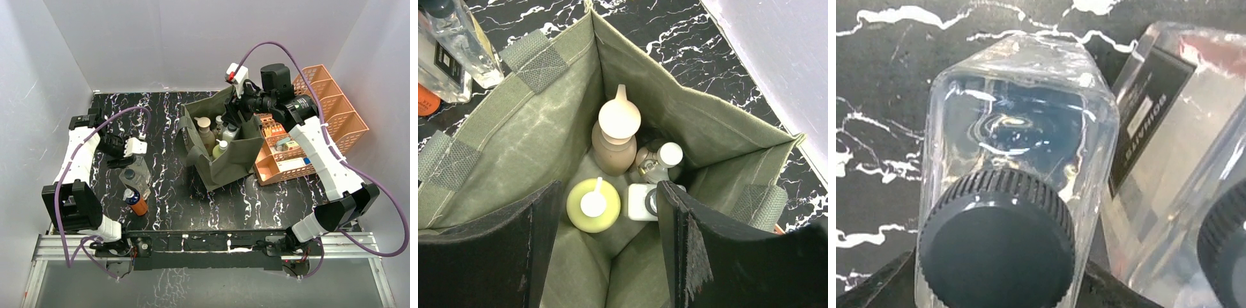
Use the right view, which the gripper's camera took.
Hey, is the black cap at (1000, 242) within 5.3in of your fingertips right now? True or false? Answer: true
